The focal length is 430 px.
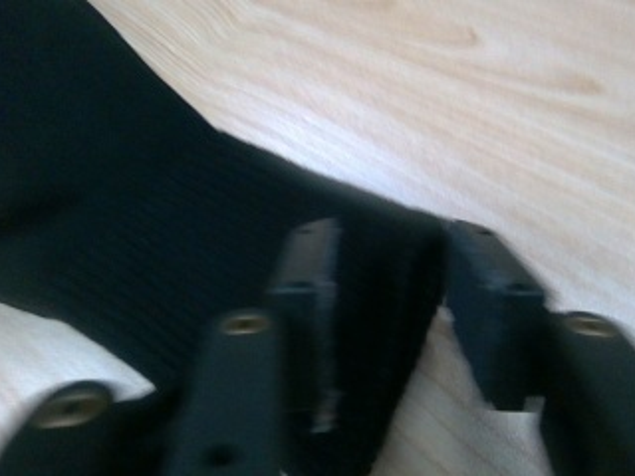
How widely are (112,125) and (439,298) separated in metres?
0.127

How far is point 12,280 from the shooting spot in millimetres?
111

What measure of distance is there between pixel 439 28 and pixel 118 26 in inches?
5.67

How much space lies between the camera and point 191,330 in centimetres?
9.9

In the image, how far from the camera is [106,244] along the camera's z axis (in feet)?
0.385

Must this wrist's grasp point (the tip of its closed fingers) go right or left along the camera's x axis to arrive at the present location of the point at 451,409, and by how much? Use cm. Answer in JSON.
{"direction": "right", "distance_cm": 1.8}

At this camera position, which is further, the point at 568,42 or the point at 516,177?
the point at 568,42

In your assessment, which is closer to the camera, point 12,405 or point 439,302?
point 439,302

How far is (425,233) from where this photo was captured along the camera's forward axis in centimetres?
10.5

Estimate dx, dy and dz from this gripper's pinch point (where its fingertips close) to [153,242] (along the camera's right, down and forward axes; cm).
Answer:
(-6.0, -0.7, 0.6)

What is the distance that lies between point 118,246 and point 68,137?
2.42 inches

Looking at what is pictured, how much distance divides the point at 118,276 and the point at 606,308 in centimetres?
13.1

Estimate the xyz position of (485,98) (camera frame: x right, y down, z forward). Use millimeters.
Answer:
(62, -51, 154)

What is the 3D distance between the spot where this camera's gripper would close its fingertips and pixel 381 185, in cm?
4.2

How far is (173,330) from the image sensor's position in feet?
0.328

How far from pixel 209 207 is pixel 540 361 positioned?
93 millimetres

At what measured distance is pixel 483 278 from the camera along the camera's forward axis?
76 mm

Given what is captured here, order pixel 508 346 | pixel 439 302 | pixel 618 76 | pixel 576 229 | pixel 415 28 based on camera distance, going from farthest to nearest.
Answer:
pixel 415 28, pixel 618 76, pixel 576 229, pixel 439 302, pixel 508 346

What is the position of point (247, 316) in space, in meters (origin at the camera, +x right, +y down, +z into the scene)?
(-0.011, 0.013, 0.072)

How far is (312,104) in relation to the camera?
16.4cm

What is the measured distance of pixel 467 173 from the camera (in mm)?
141

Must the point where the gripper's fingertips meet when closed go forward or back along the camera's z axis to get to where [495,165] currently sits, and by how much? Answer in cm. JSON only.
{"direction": "forward", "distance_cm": 3.0}

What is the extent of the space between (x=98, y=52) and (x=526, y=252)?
18.3 centimetres

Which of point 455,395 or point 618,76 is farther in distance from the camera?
point 618,76

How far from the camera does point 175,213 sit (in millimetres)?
125

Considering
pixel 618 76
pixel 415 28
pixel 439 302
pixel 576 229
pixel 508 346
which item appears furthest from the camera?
pixel 415 28

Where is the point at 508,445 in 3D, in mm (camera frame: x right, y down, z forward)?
(48, 52, 105)
